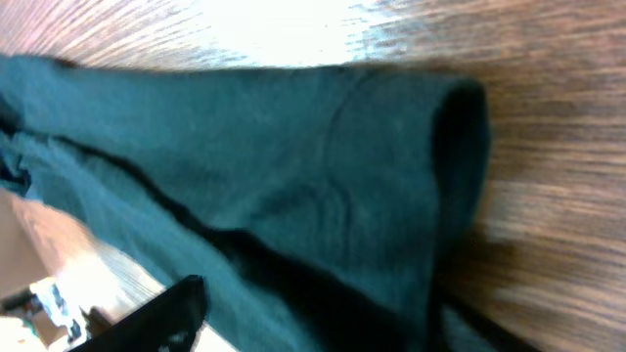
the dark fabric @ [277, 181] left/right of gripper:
Left.
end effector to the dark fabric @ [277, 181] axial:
2.0 cm.
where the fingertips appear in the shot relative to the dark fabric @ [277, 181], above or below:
Below.
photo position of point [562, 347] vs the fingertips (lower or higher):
Lower.
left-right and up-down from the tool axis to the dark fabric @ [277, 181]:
Left 1.0 cm, up 2.7 cm.
